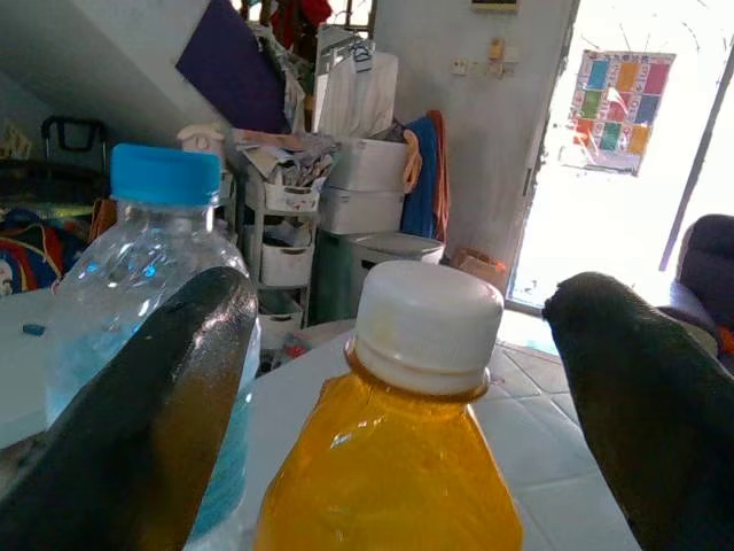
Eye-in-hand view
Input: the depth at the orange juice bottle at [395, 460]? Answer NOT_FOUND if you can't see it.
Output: 3.4 in.
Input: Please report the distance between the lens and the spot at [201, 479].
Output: 2.9 in.
